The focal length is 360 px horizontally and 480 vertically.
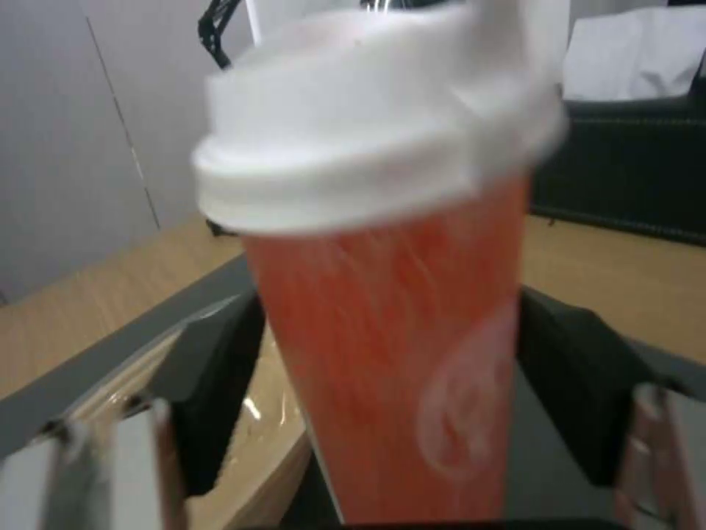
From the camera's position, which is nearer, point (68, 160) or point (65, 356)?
point (65, 356)

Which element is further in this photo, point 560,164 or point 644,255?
point 560,164

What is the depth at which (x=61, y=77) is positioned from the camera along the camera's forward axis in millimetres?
892

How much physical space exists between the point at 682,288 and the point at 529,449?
208mm

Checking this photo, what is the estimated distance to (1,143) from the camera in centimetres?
87.0

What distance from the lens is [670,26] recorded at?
0.361m

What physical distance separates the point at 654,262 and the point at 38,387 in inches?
24.69

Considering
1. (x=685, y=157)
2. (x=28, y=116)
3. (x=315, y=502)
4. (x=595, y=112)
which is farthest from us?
(x=28, y=116)

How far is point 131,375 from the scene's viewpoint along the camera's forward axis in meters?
0.239

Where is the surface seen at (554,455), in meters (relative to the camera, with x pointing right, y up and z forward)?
(0.123, -0.087, 0.217)

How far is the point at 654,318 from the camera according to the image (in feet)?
0.944

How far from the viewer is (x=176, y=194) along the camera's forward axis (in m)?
1.091

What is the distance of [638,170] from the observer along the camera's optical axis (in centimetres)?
36.2

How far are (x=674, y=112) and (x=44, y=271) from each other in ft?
4.353

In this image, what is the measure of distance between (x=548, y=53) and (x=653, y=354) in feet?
1.196

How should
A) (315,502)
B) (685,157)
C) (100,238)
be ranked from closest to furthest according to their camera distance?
1. (315,502)
2. (685,157)
3. (100,238)

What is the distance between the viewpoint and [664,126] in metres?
0.341

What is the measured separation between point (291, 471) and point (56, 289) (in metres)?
0.583

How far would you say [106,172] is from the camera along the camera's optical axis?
0.985m

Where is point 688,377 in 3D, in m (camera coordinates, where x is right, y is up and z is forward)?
(0.225, -0.055, 0.238)

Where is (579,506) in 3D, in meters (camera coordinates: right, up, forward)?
(0.124, -0.098, 0.195)

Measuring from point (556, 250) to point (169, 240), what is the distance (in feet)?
1.932

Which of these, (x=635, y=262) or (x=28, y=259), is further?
(x=28, y=259)
